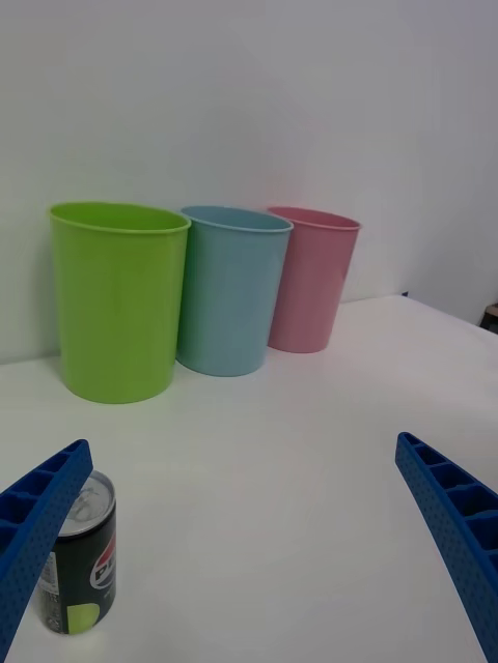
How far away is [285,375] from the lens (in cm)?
63.7

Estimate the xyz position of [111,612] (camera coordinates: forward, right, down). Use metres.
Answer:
(0.295, -0.099, 0.205)

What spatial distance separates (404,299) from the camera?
1067mm

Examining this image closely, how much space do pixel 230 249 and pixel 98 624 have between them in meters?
0.40

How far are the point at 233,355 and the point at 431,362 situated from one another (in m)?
0.39

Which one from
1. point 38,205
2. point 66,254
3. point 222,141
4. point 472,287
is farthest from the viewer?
point 472,287

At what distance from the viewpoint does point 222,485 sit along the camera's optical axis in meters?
0.42

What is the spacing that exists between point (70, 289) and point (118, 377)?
120 millimetres

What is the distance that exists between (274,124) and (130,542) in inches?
24.60

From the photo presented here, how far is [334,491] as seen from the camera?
0.43 metres

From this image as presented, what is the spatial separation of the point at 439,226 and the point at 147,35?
33.69 inches

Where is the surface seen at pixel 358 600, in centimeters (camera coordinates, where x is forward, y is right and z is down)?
(32.9, 9.1, 21.8)

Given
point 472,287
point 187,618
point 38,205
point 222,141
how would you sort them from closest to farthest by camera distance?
point 187,618 < point 38,205 < point 222,141 < point 472,287

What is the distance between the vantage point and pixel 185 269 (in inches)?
21.78

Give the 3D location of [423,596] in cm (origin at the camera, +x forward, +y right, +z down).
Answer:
(34.0, 14.9, 22.2)

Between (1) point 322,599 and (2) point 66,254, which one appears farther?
(2) point 66,254

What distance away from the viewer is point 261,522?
0.38 m

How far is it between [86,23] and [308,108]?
366mm

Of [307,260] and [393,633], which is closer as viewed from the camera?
[393,633]

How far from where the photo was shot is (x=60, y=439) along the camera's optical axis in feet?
1.46

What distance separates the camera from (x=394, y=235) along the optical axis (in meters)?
0.98

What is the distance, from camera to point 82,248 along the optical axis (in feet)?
1.39

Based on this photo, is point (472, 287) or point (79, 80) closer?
point (79, 80)
